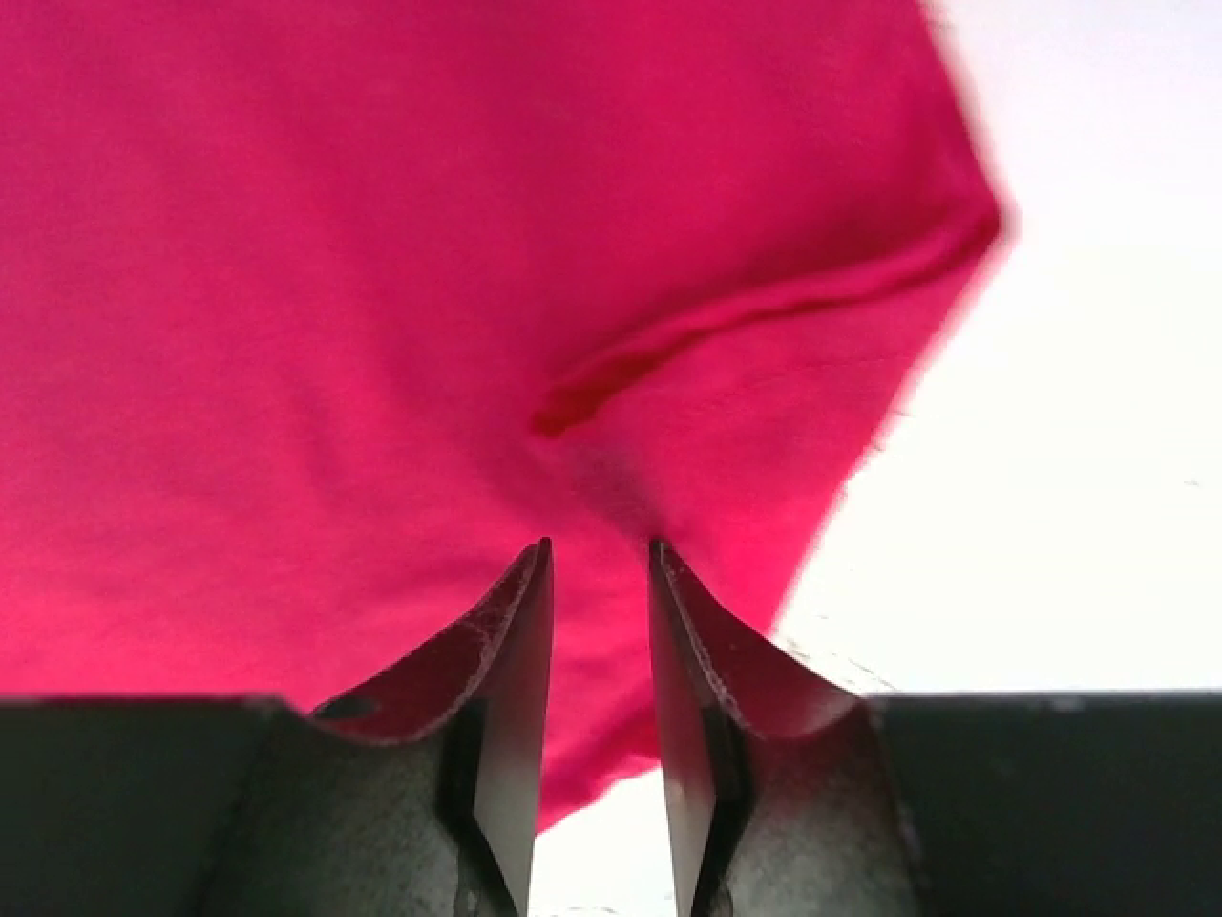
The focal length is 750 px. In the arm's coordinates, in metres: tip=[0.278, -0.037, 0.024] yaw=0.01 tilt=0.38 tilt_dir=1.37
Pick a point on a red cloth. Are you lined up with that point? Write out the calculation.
Red cloth: at (388, 295)
Where the gripper would land: (592, 527)
Error right in the image ≈ -0.035 m
Error up in the image ≈ 0.052 m
Image right, in the arm's axes = (cos(yaw), sin(yaw)) = (cos(0.01), sin(0.01)) = (1.000, 0.010)
Image up, in the arm's axes = (-sin(yaw), cos(yaw)) = (-0.010, 1.000)
Move = error right * image right + error up * image up = -0.035 * (1.000, 0.010) + 0.052 * (-0.010, 1.000) = (-0.036, 0.052) m
New position = tip + move = (0.278, -0.037) + (-0.036, 0.052) = (0.242, 0.015) m
Length of the move = sqrt((-0.036)^2 + 0.052^2) = 0.063 m
Lined up (within 0.02 m)? 0.063 >= 0.02, so no
